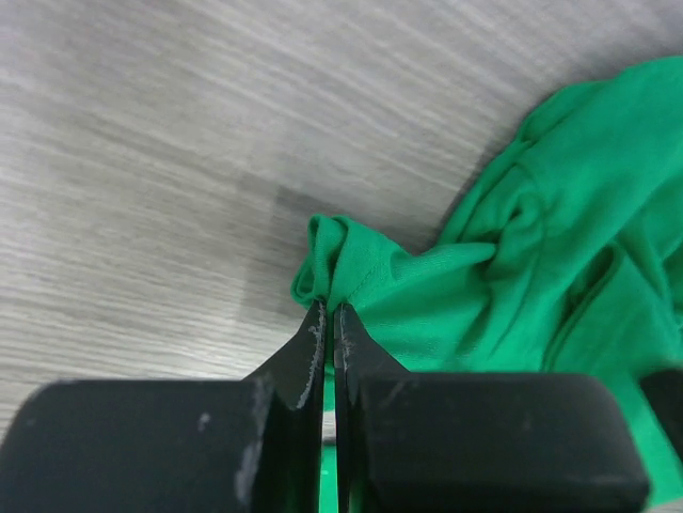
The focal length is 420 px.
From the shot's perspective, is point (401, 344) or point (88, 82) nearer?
point (88, 82)

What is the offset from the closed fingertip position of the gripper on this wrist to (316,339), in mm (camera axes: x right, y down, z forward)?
(-3, 2, -44)

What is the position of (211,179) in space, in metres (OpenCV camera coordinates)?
(-0.048, -0.030, 0.155)

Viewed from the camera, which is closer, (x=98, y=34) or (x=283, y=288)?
(x=98, y=34)

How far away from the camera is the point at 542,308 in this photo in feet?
0.670

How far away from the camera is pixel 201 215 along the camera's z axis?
0.157 m

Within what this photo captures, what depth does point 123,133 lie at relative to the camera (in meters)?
0.140

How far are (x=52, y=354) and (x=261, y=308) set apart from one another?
0.255 feet

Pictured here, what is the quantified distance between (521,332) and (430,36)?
0.464 feet

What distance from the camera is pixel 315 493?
2.76 inches

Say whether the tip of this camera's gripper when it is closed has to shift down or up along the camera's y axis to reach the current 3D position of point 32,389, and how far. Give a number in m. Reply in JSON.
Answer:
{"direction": "down", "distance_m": 0.030}

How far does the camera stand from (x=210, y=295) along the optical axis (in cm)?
16.8

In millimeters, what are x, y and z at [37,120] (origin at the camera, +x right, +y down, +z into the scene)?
(-96, -44, 131)

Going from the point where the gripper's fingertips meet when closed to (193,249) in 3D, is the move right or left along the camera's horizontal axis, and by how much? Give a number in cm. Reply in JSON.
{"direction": "left", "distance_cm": 5.4}

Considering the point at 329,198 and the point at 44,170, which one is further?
the point at 329,198

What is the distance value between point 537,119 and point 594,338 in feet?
0.382

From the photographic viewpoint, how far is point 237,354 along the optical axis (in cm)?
17.9

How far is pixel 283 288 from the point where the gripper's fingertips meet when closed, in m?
0.037

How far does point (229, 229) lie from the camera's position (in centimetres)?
16.3

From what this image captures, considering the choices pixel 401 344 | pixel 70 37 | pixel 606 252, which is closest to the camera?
pixel 70 37

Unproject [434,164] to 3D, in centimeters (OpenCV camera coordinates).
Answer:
(4.1, -4.2, 18.8)

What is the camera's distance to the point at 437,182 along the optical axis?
0.191m

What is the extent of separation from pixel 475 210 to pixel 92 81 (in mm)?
160

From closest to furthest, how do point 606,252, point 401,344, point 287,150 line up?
point 287,150 < point 401,344 < point 606,252

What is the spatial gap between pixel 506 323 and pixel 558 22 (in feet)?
0.462

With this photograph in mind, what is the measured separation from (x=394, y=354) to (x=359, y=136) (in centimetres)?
9.4

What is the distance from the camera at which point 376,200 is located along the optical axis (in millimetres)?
182
